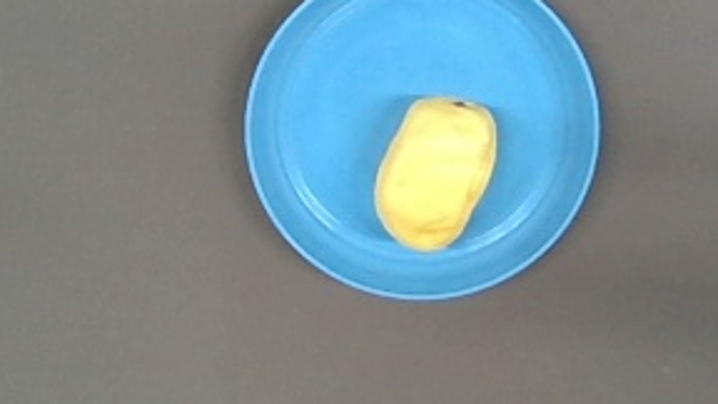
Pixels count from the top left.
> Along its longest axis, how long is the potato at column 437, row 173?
8.8 cm.
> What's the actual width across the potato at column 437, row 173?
5.8 cm.
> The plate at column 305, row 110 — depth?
55.3 cm.
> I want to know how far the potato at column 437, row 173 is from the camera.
51.8 cm.
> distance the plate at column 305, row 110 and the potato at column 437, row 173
8.9 cm.
